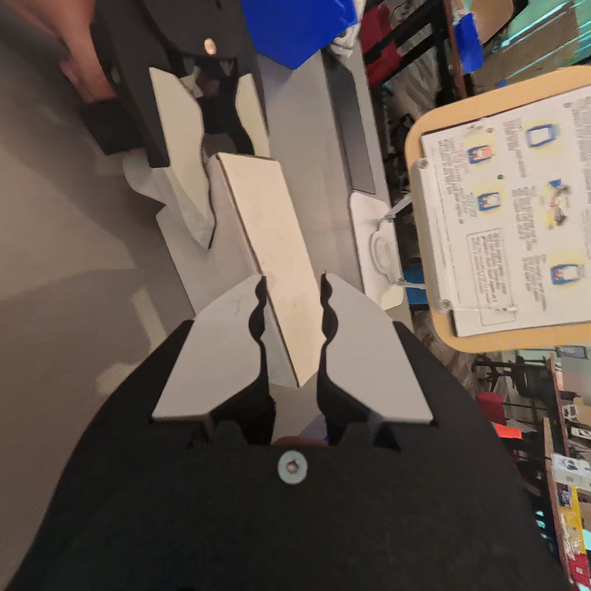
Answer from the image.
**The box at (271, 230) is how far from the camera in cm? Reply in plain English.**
Roughly 16.2 centimetres from the viewpoint.

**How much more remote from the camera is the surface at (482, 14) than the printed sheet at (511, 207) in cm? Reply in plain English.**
It's 146.0 centimetres deeper.

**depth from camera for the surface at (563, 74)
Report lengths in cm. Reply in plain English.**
Its depth is about 30.5 centimetres.

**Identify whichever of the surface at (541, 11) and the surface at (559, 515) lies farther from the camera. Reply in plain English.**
the surface at (541, 11)

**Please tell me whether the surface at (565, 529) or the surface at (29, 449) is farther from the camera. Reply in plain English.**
My answer is the surface at (565, 529).

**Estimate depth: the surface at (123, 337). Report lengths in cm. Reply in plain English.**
It's about 18.8 centimetres away.

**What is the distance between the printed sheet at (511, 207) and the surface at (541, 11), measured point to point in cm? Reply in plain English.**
Looks like 643.0 centimetres.

